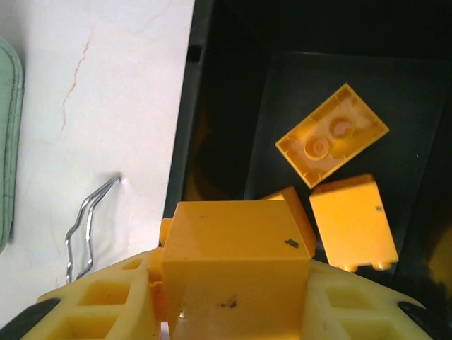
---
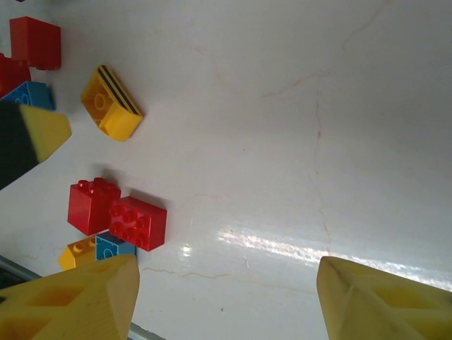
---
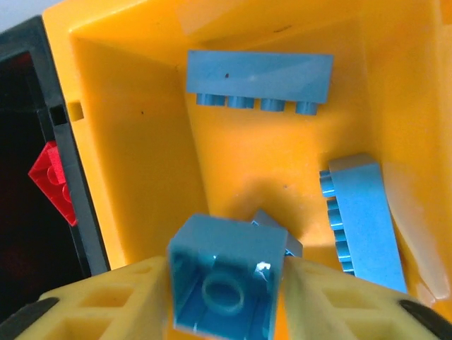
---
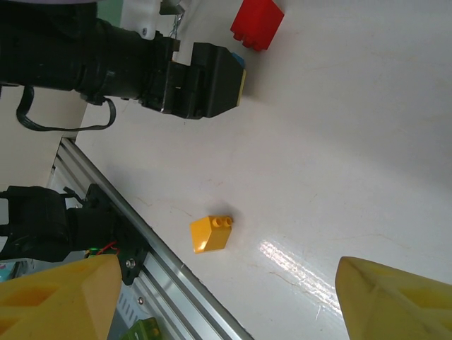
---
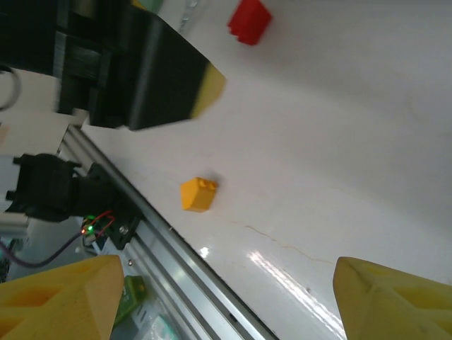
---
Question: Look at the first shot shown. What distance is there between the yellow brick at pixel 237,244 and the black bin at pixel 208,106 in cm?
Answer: Approx. 7.6cm

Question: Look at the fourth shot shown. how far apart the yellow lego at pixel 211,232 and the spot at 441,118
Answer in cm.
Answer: Approx. 20.5cm

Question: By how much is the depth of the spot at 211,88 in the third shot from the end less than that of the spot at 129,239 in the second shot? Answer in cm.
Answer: 11.0cm

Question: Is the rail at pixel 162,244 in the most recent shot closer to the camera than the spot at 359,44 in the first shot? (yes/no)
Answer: No

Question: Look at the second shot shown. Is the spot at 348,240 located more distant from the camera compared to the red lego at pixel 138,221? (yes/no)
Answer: No

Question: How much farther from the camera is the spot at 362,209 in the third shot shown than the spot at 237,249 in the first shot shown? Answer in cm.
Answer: 5.1cm

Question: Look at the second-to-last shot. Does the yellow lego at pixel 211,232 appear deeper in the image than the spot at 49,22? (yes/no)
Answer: Yes

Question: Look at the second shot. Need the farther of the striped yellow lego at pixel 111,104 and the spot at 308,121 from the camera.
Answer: The striped yellow lego at pixel 111,104

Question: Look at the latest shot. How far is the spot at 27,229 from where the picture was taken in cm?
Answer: Approx. 70.6cm

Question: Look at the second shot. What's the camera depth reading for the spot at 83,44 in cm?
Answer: Approx. 26.6cm

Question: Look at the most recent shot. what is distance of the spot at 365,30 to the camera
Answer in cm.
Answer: Approx. 26.4cm

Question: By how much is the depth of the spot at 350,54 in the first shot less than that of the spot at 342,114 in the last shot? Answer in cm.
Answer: 10.2cm

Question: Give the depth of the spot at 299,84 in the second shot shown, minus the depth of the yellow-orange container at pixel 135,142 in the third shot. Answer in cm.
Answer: 5.3cm

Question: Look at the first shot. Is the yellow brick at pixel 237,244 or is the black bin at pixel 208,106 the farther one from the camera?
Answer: The black bin

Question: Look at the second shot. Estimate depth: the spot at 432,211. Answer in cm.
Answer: Approx. 14.2cm

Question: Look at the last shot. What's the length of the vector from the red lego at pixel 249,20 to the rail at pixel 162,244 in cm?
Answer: Approx. 30.5cm

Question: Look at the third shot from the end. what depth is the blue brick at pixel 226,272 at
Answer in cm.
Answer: Approx. 8.1cm

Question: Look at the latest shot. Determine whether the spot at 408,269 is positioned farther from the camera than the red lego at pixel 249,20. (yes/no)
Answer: No

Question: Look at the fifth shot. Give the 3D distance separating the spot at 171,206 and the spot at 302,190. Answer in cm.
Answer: Approx. 19.0cm

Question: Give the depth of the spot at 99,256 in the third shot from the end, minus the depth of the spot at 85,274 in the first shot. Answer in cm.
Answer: -16.7cm

